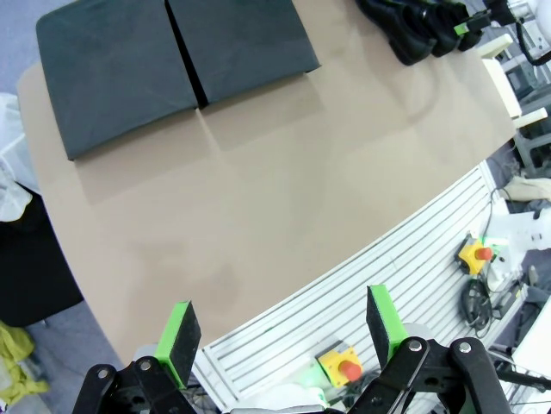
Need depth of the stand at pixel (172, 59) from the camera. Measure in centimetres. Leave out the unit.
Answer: 41.3
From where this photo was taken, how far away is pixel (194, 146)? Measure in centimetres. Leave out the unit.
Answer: 49.1
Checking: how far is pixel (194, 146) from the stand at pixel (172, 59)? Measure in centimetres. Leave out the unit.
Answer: 14.6
